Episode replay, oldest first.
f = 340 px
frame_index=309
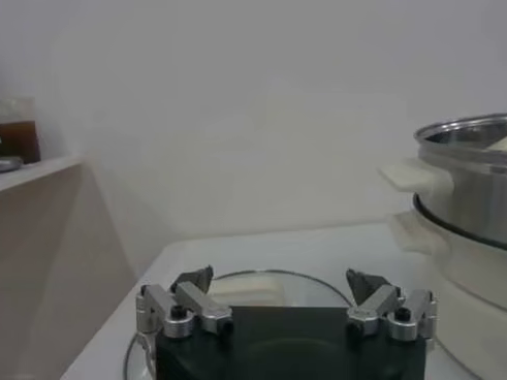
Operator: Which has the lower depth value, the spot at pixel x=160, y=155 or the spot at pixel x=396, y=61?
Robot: The spot at pixel x=396, y=61
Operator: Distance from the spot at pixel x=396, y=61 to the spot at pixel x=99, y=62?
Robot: About 56.4 centimeters
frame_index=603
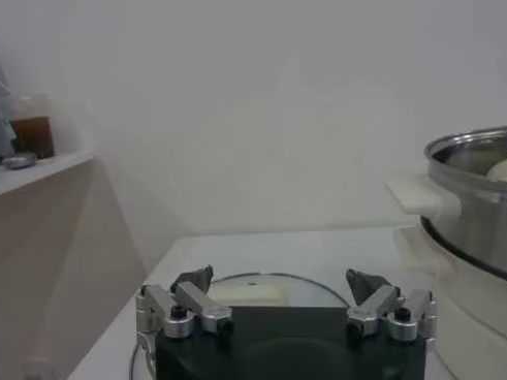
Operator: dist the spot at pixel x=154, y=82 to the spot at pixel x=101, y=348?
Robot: About 47.3 centimeters
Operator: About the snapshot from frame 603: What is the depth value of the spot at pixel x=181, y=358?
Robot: About 12.9 centimeters
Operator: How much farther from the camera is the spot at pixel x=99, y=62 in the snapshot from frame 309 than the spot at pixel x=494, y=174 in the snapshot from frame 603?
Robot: 29.2 centimeters
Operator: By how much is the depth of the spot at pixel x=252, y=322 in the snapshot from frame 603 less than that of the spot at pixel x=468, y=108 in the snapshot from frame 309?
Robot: 46.4 centimeters
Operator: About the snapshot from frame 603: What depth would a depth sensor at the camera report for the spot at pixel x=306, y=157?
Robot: About 67.1 centimeters
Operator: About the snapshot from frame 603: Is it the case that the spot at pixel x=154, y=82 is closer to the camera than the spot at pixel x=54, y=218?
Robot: Yes
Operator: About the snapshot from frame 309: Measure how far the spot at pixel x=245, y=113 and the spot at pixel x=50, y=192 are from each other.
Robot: About 46.6 centimeters
